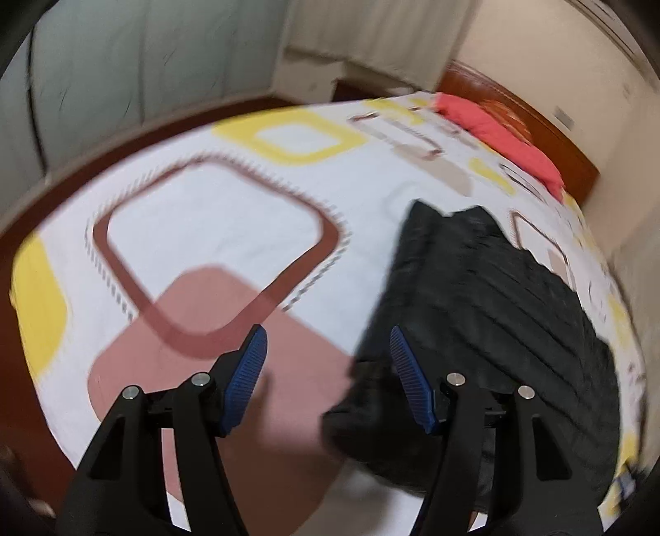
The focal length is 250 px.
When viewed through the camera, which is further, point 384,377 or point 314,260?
point 314,260

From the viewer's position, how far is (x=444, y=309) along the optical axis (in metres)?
0.17

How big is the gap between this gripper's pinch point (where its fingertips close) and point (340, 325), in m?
0.07

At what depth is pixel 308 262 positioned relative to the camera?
0.768 feet

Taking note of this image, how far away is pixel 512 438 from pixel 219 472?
0.259ft

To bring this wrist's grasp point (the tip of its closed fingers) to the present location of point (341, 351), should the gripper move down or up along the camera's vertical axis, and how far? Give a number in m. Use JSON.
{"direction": "down", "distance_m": 0.030}

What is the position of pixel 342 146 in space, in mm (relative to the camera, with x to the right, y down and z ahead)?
(24, -209, 406)

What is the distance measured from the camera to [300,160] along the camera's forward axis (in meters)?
0.34

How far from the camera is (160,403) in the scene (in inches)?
2.42

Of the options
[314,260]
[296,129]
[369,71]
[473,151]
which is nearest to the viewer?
[314,260]

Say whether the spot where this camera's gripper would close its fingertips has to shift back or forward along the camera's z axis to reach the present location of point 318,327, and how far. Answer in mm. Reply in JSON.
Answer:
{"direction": "forward", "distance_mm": 68}

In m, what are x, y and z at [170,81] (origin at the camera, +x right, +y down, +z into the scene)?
(-1.022, -1.210, 1.087)

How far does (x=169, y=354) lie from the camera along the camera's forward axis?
15.1 cm

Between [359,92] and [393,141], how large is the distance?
1181mm

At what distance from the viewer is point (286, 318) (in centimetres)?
19.6

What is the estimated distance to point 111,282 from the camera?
0.541ft

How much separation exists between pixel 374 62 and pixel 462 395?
1981 millimetres

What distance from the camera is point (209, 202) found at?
24.9cm

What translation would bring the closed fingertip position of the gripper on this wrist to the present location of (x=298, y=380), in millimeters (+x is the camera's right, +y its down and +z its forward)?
(-21, 46, 38)

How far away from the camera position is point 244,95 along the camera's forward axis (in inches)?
69.25

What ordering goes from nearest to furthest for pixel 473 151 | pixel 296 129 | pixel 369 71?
pixel 296 129 < pixel 473 151 < pixel 369 71

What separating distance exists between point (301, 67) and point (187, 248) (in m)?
2.27

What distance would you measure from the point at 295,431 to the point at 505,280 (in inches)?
9.05

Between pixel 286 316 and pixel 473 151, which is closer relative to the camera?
pixel 286 316

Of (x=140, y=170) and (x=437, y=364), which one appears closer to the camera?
(x=437, y=364)

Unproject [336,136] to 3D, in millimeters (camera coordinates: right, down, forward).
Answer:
(16, -243, 432)

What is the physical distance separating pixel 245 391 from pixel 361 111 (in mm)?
723
